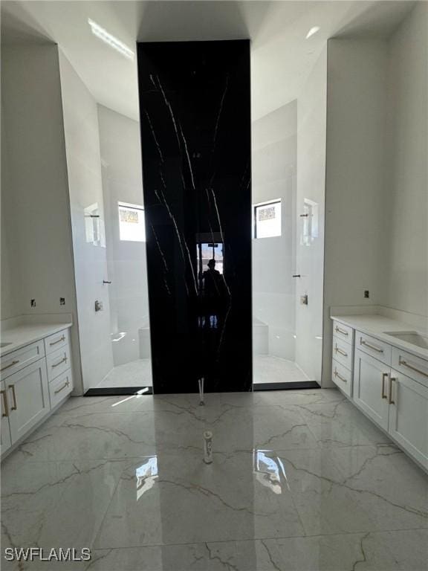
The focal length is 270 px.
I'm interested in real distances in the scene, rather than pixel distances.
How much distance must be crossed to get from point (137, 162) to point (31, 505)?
374 centimetres

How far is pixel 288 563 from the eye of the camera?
4.09 ft

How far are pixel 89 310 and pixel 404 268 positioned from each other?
3267 mm

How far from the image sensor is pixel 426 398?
64.1 inches

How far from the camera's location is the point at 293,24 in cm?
234

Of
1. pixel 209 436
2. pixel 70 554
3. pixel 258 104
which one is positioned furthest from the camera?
pixel 258 104

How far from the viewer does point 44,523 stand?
4.76 feet

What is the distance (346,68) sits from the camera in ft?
8.50

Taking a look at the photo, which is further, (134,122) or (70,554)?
(134,122)

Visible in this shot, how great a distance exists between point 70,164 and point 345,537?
3.55 meters

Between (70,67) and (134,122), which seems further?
(134,122)

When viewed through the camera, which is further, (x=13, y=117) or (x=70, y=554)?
(x=13, y=117)

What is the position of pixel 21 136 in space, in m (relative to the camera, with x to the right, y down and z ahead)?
(-1.88, -1.45, 2.61)

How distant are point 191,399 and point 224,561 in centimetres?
151

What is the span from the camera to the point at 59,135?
2.63m

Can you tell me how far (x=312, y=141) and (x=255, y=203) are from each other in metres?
1.20

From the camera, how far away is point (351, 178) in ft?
8.79

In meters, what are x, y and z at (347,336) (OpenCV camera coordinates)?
(1.24, 0.47, 2.49)

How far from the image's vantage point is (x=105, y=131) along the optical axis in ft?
11.7

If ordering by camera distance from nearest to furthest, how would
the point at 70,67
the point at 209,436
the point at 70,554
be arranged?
the point at 70,554 < the point at 209,436 < the point at 70,67

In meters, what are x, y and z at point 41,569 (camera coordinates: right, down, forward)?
(-0.81, 1.33, 1.26)

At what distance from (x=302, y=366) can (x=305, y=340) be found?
37 cm

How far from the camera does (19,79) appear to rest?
8.38 ft
